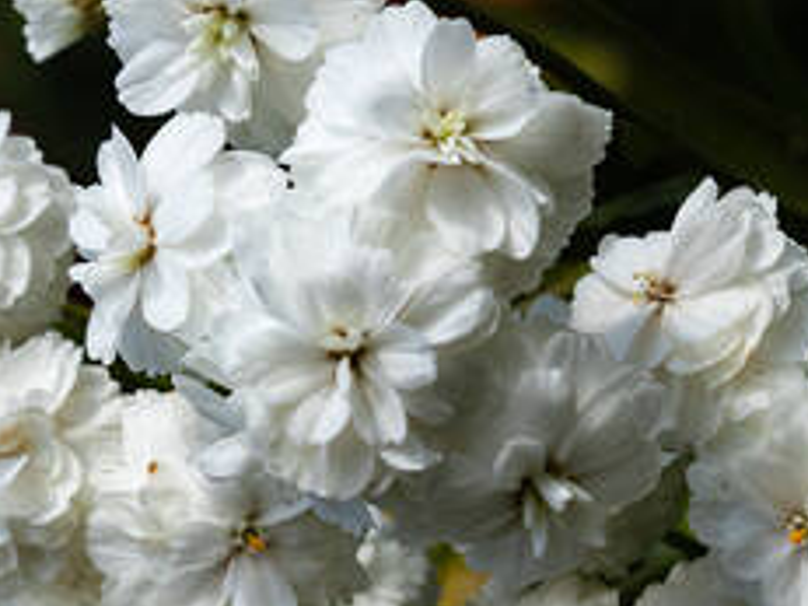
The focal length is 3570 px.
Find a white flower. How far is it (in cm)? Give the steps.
Location: (449, 138)
Edge pixels: (309, 92), (589, 187)
Apparent span = √((589 − 309)² + (187 − 92)²) = 296 px
Real span ≈ 1.4 cm
Distance from the camera = focal length × real span / apparent span = 3570 × 1.4 / 296 = 16.9 cm
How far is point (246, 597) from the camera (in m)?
0.184
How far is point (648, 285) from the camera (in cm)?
18.1
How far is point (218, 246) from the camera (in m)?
0.179
